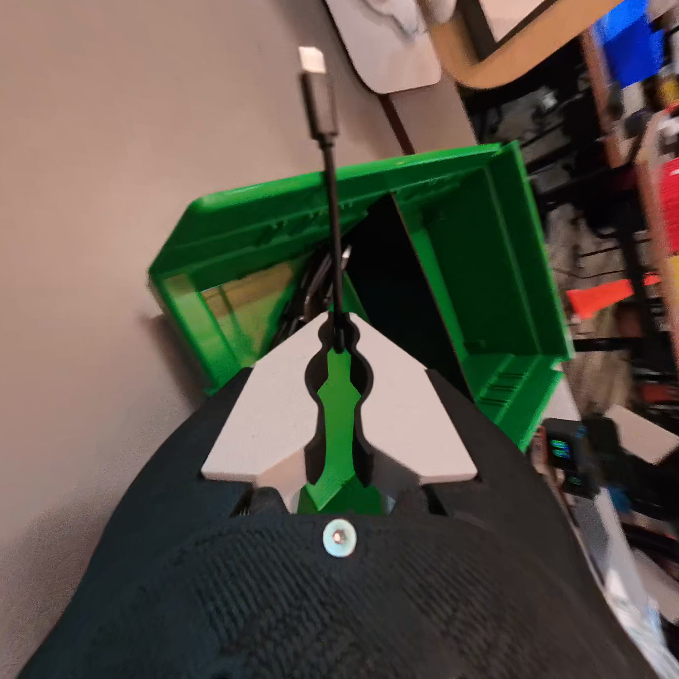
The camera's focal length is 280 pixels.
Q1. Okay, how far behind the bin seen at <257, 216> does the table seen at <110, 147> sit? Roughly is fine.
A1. 0.04 metres.

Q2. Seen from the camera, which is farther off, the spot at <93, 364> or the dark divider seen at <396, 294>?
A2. The dark divider seen at <396, 294>.

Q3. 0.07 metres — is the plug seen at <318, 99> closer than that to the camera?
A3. Nope.

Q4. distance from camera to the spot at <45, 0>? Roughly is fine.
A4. 0.15 metres.

